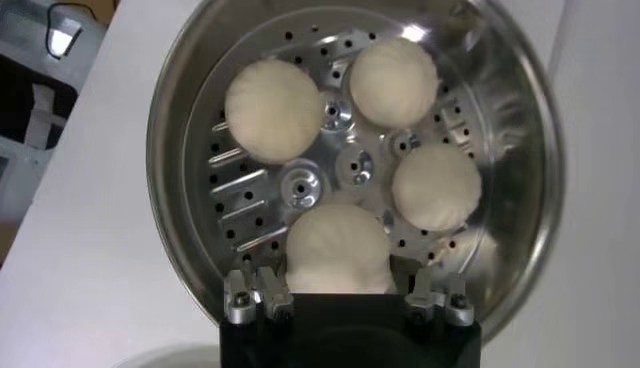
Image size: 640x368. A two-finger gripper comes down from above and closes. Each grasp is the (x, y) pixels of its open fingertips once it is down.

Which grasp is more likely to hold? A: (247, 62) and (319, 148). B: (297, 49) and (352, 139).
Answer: A

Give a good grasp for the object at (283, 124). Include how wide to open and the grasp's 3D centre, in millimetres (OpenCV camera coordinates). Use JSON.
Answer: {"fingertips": [[235, 154], [320, 89]], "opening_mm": 86, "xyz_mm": [-35, -51, 259]}

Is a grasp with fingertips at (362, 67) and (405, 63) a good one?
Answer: No

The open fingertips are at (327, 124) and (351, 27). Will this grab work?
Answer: No

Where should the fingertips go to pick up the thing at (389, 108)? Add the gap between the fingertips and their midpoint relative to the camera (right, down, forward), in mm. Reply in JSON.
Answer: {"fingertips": [[355, 47], [420, 129]], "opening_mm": 90, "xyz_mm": [56, -83, 281]}

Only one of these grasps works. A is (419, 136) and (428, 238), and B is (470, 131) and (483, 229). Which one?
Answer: A

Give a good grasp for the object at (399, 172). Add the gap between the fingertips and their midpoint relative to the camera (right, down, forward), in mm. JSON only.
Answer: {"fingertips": [[423, 135], [434, 239]], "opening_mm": 90, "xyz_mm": [91, 2, 283]}

